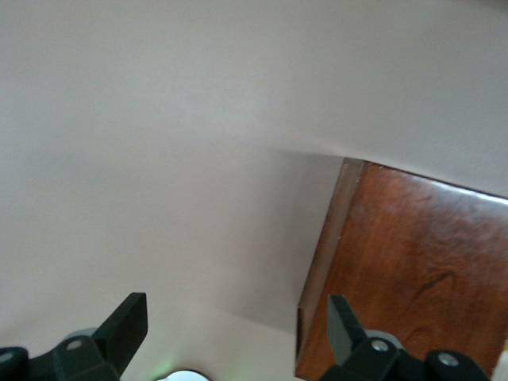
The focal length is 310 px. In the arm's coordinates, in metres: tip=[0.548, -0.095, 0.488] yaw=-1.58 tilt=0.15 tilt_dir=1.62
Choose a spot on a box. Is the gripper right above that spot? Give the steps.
Box: pixel (413, 271)
Where the gripper would land: (287, 200)
Error right in the image ≈ 0.185 m
Error up in the image ≈ -0.072 m
Image right, in the arm's axes = (cos(yaw), sin(yaw)) = (cos(-1.58), sin(-1.58)) = (-0.009, -1.000)
Image up, in the arm's axes = (-sin(yaw), cos(yaw)) = (1.000, -0.009)
Move = error right × image right + error up × image up = 0.185 × (-0.009, -1.000) + (-0.072) × (1.000, -0.009) = (-0.074, -0.184) m
Target = tip + move = (0.548, -0.095) + (-0.074, -0.184) = (0.474, -0.279) m
Distance to move = √((-0.074)² + (-0.184)²) = 0.198 m
Lined up (within 0.02 m)? 0.198 ≥ 0.02, so no
